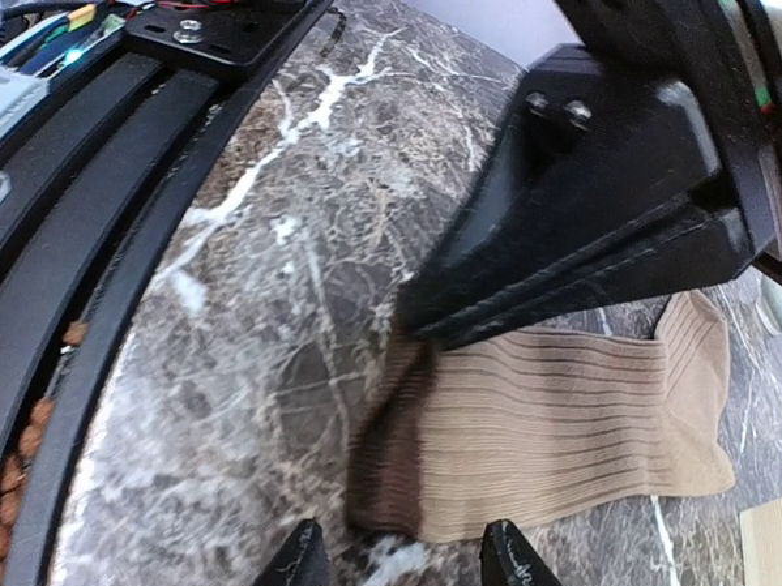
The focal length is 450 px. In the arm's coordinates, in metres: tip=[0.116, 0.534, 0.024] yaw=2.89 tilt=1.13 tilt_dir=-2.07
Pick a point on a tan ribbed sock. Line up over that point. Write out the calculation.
Tan ribbed sock: pixel (575, 418)
Spot straight below the gripper: (380, 546)
Error right in the image ≈ 0.079 m
Error up in the image ≈ 0.048 m
Image right, in the arm's axes = (cos(yaw), sin(yaw)) = (cos(2.89), sin(2.89)) = (-0.969, 0.249)
Image up, in the arm's axes = (-sin(yaw), cos(yaw)) = (-0.249, -0.969)
Move = error right × image right + error up × image up = 0.079 × (-0.969, 0.249) + 0.048 × (-0.249, -0.969) = (-0.089, -0.027) m
New position = tip + move = (0.116, 0.534) + (-0.089, -0.027) = (0.027, 0.507) m
Length of the move = √((-0.089)² + (-0.027)²) = 0.093 m
Lined up before the move (within 0.02 m)? 0.093 ≥ 0.02, so no
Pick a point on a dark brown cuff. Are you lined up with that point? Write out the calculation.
Dark brown cuff: pixel (393, 457)
Spot straight below the gripper: (380, 546)
Error right in the image ≈ 0.003 m
Error up in the image ≈ 0.025 m
Image right, in the arm's axes = (cos(yaw), sin(yaw)) = (cos(2.89), sin(2.89)) = (-0.969, 0.249)
Image up, in the arm's axes = (-sin(yaw), cos(yaw)) = (-0.249, -0.969)
Move = error right × image right + error up × image up = 0.003 × (-0.969, 0.249) + 0.025 × (-0.249, -0.969) = (-0.009, -0.023) m
New position = tip + move = (0.116, 0.534) + (-0.009, -0.023) = (0.107, 0.511) m
Length of the move = √((-0.009)² + (-0.023)²) = 0.025 m
Lined up (within 0.02 m)? 0.025 ≥ 0.02, so no
